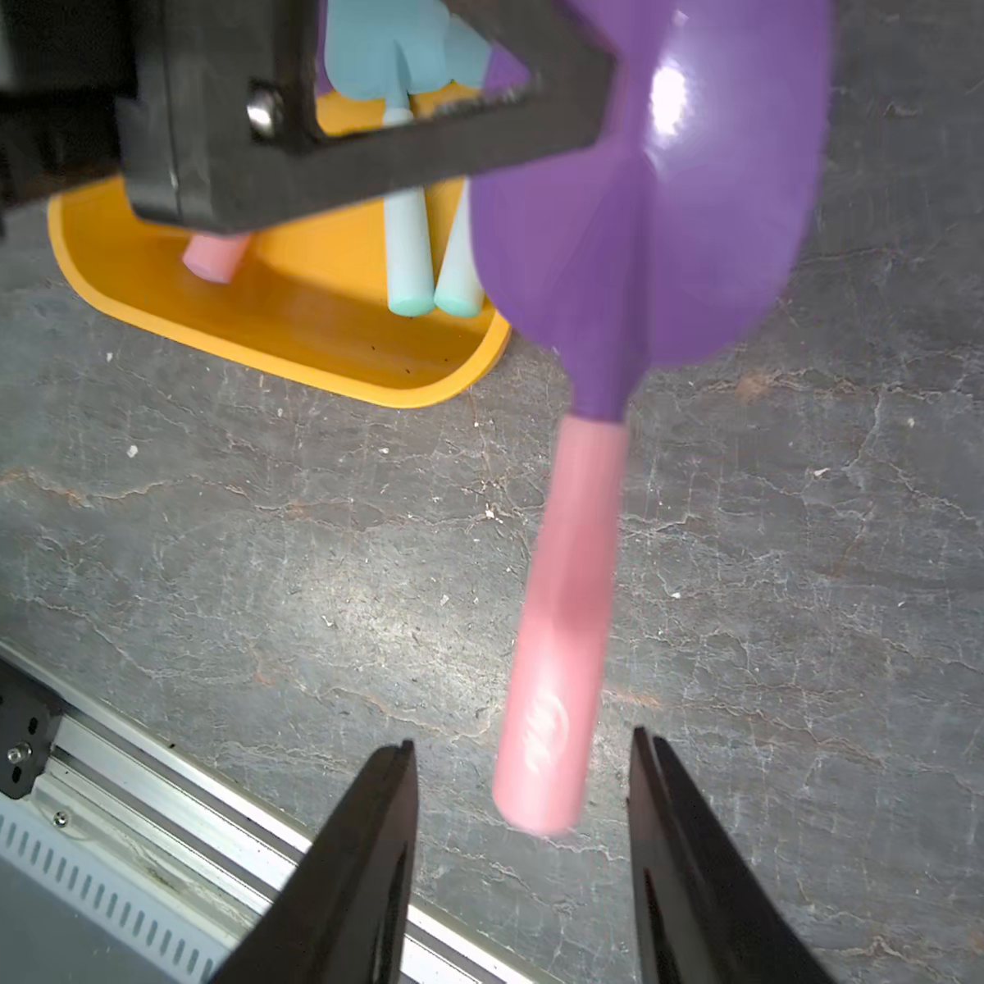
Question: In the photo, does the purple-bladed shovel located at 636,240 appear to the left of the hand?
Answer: No.

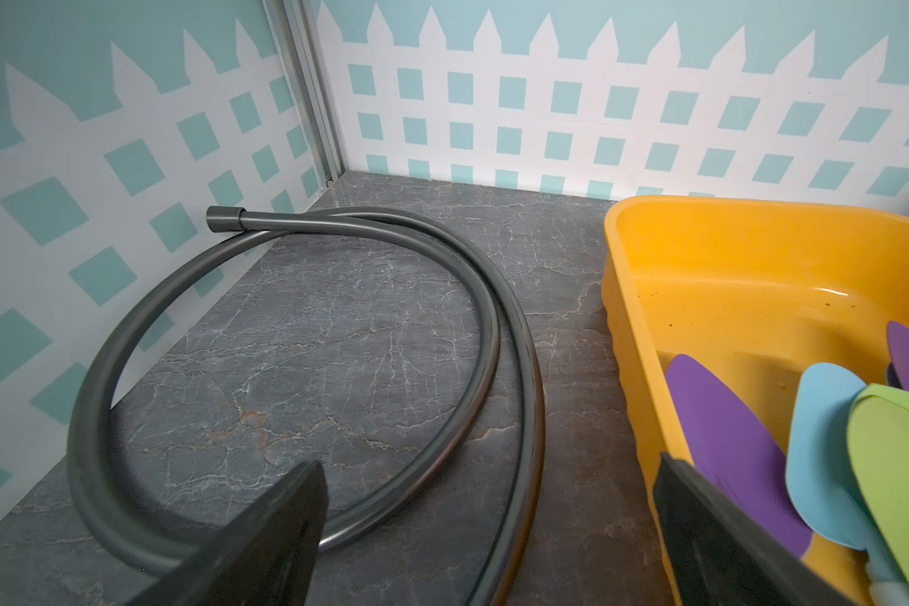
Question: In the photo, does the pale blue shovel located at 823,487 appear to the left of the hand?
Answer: No.

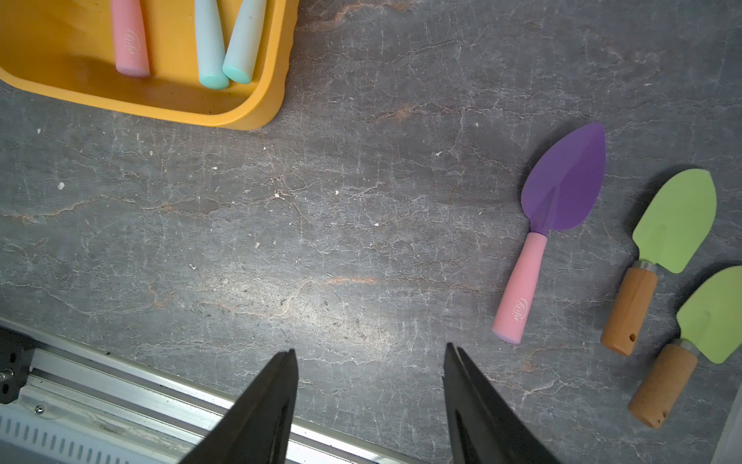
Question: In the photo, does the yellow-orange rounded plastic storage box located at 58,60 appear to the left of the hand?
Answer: Yes.

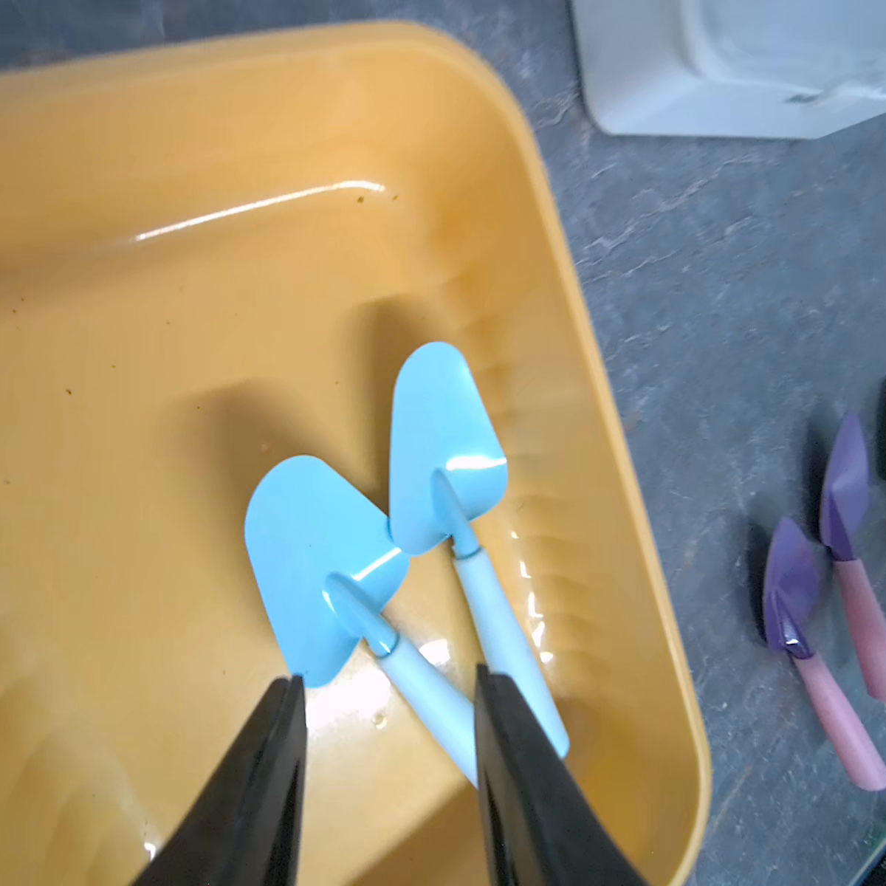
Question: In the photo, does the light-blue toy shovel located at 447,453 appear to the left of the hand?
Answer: No.

